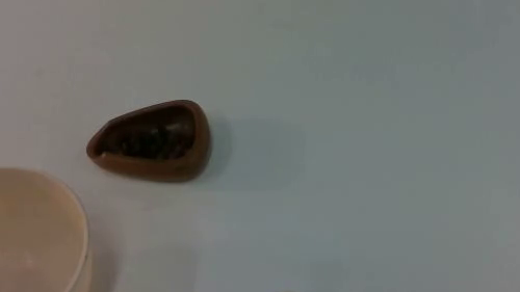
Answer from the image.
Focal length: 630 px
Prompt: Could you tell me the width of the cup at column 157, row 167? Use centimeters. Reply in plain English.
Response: The breadth of the cup at column 157, row 167 is about 6.2 centimeters.

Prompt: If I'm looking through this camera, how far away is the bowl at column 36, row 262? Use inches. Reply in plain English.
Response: The bowl at column 36, row 262 lies at roughly 17.8 inches from the camera.

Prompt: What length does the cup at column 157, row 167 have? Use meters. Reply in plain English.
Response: Tip to tip, the cup at column 157, row 167 measures about 0.095 meters.

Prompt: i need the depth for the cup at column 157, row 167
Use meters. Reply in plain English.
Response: Looking through the camera, the cup at column 157, row 167 is about 0.486 meters away.

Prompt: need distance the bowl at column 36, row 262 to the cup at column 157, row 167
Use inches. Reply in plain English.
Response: The bowl at column 36, row 262 and the cup at column 157, row 167 are 4.2 inches apart.

